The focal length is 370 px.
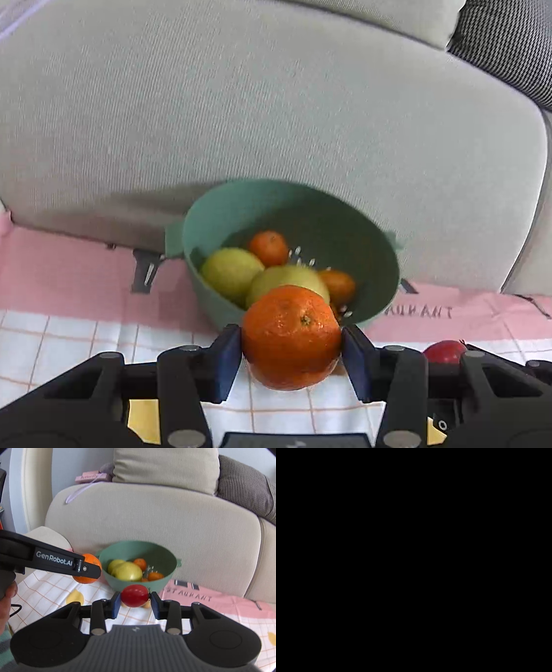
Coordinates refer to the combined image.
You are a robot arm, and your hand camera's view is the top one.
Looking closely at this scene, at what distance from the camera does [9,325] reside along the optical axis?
256 mm

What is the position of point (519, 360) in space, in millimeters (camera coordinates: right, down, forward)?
(302, 167, 357)

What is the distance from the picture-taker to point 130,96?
343 mm

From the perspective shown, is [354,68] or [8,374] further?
[354,68]

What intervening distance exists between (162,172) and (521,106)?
0.52 m

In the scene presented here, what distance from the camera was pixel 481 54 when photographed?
0.44 meters

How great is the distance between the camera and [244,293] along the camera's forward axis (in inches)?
11.49

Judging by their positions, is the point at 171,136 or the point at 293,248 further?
the point at 293,248

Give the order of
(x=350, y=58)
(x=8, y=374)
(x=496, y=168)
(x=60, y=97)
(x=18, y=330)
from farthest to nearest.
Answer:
(x=496, y=168)
(x=350, y=58)
(x=60, y=97)
(x=18, y=330)
(x=8, y=374)

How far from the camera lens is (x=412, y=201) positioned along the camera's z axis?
42.9cm

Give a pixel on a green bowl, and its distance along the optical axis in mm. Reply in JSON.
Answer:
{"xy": [342, 232], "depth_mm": 392}

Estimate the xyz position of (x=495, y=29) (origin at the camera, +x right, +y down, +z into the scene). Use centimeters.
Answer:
(31.8, -29.7, 41.4)

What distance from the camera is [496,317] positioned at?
0.42 metres

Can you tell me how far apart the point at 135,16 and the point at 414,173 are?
369mm

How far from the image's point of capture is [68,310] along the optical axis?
0.950 ft

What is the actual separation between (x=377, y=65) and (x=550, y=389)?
0.39 meters

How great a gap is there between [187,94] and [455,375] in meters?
0.35

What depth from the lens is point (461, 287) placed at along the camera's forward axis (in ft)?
1.63
